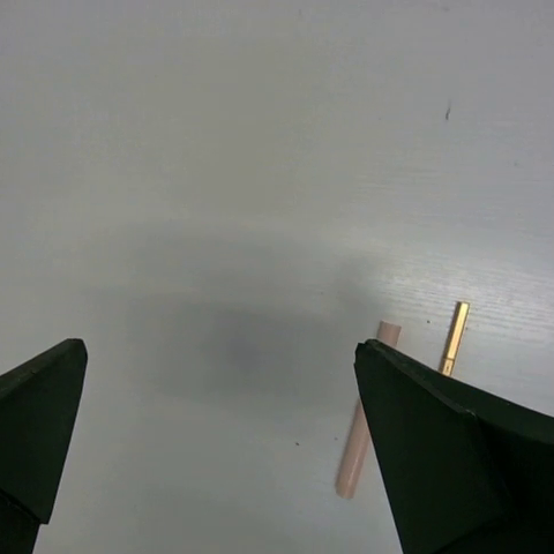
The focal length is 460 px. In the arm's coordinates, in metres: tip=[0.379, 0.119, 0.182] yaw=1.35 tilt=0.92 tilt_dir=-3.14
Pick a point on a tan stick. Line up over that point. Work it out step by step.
Tan stick: pixel (359, 439)
Going straight down, the gripper lands at: (295, 318)
Gap right in the picture ≈ 0.046 m
Gap up in the picture ≈ -0.088 m
Picture right, in the arm's axes = (cos(yaw), sin(yaw)) = (cos(1.35), sin(1.35)) = (0.219, 0.976)
Picture up, in the arm's axes = (-sin(yaw), cos(yaw)) = (-0.976, 0.219)
Move = gap right × picture right + gap up × picture up = 0.046 × (0.219, 0.976) + (-0.088) × (-0.976, 0.219) = (0.096, 0.026) m
Target = tip + move = (0.379, 0.119) + (0.096, 0.026) = (0.475, 0.145) m
Length of the move = √(0.096² + 0.026²) = 0.099 m
Lined up before the move (within 0.02 m)? 0.099 ≥ 0.02, so no
